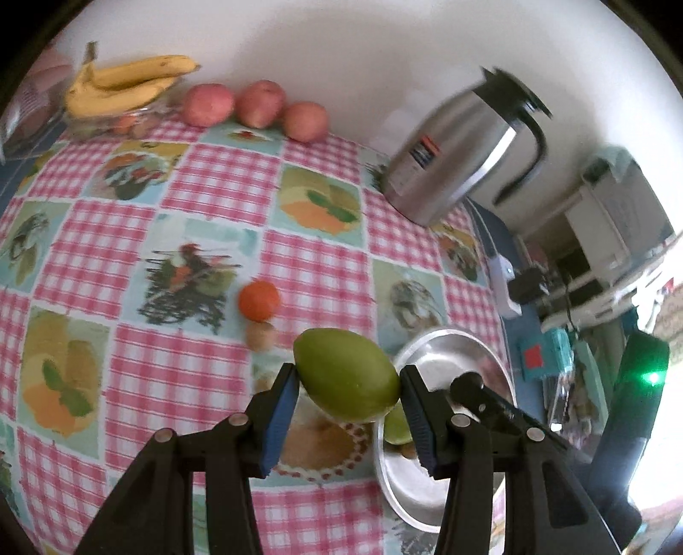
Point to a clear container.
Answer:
(98,126)

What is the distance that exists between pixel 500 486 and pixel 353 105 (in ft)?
1.944

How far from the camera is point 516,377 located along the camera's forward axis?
1.185 ft

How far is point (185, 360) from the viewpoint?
17.9 cm

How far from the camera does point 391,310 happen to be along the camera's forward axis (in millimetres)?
292

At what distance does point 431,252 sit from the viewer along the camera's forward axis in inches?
14.44

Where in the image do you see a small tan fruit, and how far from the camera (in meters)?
(261, 335), 0.196 meters

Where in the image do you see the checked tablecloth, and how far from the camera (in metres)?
(214, 192), 0.245 metres

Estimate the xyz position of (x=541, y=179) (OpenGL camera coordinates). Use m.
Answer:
(0.469, 0.291, -0.453)

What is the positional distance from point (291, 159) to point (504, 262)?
0.408 m

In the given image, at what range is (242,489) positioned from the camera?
0.049 metres

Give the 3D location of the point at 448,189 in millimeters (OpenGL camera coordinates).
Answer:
(143, 156, -326)

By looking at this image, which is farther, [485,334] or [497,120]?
[485,334]

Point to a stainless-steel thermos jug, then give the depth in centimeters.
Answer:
(453, 154), 28.2 centimeters

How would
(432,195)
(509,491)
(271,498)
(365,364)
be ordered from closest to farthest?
(509,491)
(365,364)
(271,498)
(432,195)

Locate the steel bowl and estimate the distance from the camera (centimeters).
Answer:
(444, 354), 29.6 centimeters

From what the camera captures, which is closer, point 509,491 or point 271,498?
point 509,491

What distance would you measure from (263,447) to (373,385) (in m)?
0.051

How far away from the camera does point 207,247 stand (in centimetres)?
22.3

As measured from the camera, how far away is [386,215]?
356 mm

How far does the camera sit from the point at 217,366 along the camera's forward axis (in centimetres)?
19.0

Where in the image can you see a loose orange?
(258, 299)

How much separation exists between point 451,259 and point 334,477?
1.115 ft
